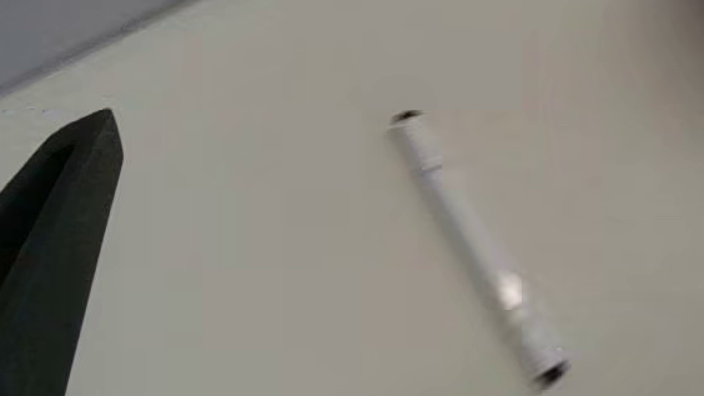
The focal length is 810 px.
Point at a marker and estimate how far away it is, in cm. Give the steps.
Position in the image: (503, 286)
Edges: (401, 113), (558, 378)
Size in the image = √((558 − 401)² + (378 − 113)²) = 308 px
Physical size ≈ 15.8 cm
Distance from the camera = focal length × physical size / size in the image = 810 × 15.8 / 308 = 41.6 cm
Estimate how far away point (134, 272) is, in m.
0.41
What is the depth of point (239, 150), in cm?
43.7
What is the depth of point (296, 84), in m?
0.45
